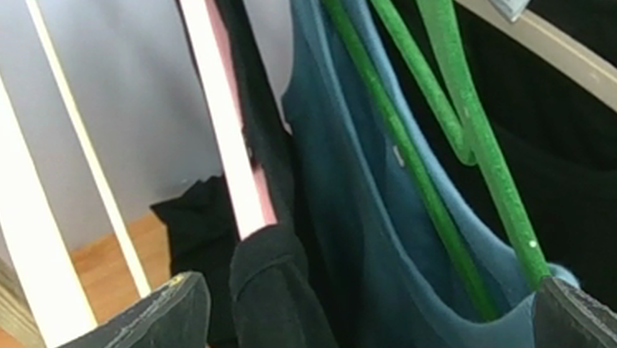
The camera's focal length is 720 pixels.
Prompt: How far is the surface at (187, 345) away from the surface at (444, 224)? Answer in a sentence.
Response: The distance of the surface at (187, 345) from the surface at (444, 224) is about 17.8cm.

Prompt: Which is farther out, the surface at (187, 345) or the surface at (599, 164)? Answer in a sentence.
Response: Of the two, the surface at (187, 345) and the surface at (599, 164), the farther is the surface at (599, 164).

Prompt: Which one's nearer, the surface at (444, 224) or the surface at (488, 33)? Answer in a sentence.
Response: In the comparison between the surface at (444, 224) and the surface at (488, 33), the closer to the camera is the surface at (444, 224).

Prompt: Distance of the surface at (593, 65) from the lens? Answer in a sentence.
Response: The z-distance from the camera to the surface at (593, 65) is 32.0cm.

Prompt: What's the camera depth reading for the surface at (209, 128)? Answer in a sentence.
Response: In camera coordinates, the surface at (209, 128) has a depth of 73.3cm.

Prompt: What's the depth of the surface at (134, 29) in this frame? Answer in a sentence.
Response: Seen from the camera, the surface at (134, 29) lies at a depth of 60.7cm.

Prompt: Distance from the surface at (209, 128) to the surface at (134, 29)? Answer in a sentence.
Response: In the real scene, the surface at (134, 29) and the surface at (209, 128) are separated by 15.2cm, point to point.

